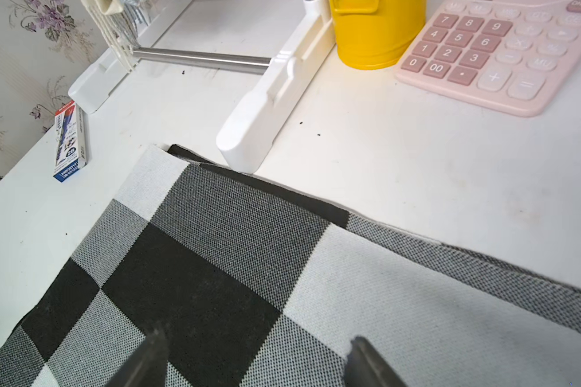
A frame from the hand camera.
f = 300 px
Question: Tell the distance of the fingers tips to the pink calculator located at column 499, row 47.
Answer: 11.9 in

